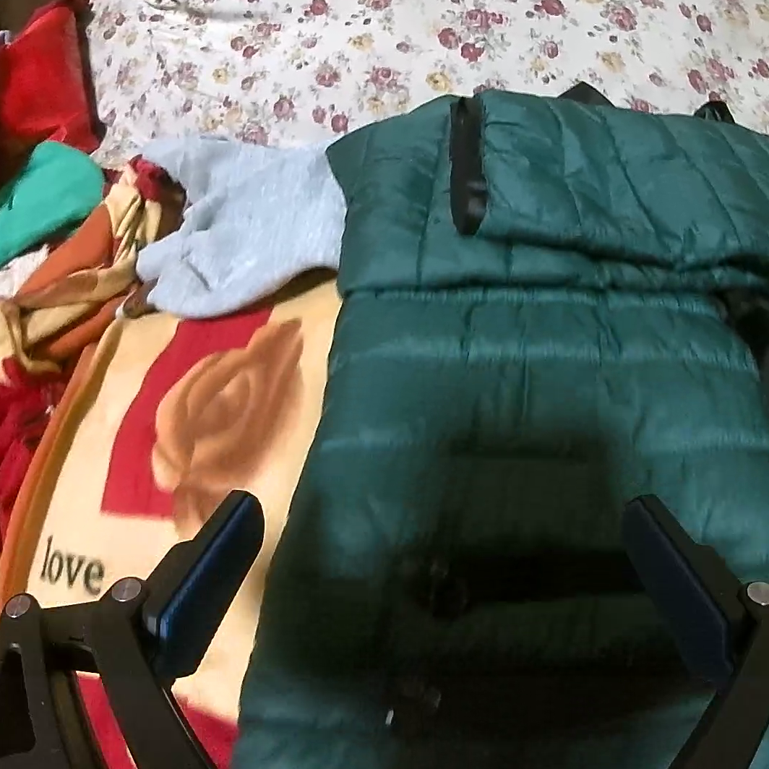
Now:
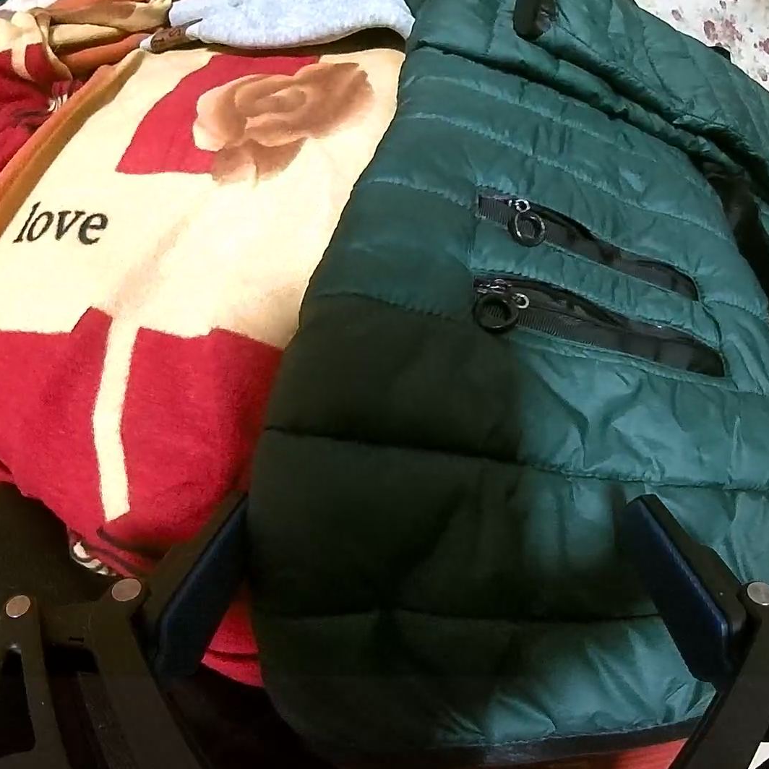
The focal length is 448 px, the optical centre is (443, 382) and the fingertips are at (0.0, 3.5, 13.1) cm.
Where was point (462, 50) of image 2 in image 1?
[394, 283]
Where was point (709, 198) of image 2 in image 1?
[736, 371]
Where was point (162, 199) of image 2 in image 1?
[139, 547]
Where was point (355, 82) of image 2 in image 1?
[292, 361]
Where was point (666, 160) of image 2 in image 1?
[671, 339]
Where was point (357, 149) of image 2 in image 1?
[274, 509]
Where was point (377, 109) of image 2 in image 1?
[302, 422]
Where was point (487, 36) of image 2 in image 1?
[417, 254]
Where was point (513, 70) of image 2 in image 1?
[461, 285]
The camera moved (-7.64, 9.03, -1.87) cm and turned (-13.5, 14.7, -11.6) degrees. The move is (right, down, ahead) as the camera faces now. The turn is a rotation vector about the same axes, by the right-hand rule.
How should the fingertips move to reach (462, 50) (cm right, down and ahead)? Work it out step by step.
Match in image 1: (394, 283)
Lens distortion: significant, but it mostly cancels in the depth
With the camera's turn undone = (394, 283) rotated by (13.5, -14.7, 11.6) degrees = (298, 132)
Parallax in x = 298 − 462 = -164 px
Pixels from centre = 298 − 443 = -145 px
Depth = (focal length × move right − pixels from centre × move ahead) / parallax = (448 × (-7.64) − (-145) × (-1.87)) / (-164) = (-3422.72 − 271.15) / (-164) = -3693.87 / (-164) = 22.5 cm
Right of the camera ≈ 1.2 cm
Down from the camera ≈ -20.9 cm
Offset = (right, down, depth) − fingertips = (1.2, -20.9, 22.5) − (0.0, 3.5, 13.1) = (1.2, -24.4, 9.4) cm
Would the fingertips close on that exact spot? no
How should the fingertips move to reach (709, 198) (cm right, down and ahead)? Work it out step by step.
Match in image 1: (736, 371)
Lens distortion: too large to triangulate
Depth by eye ≈ 23.7 cm
Right of the camera ≈ 17.4 cm
Down from the camera ≈ -12.0 cm
Offset = (right, down, depth) − fingertips = (17.4, -12.0, 23.7) − (0.0, 3.5, 13.1) = (17.4, -15.5, 10.6) cm
Would the fingertips close on that exact spot? no
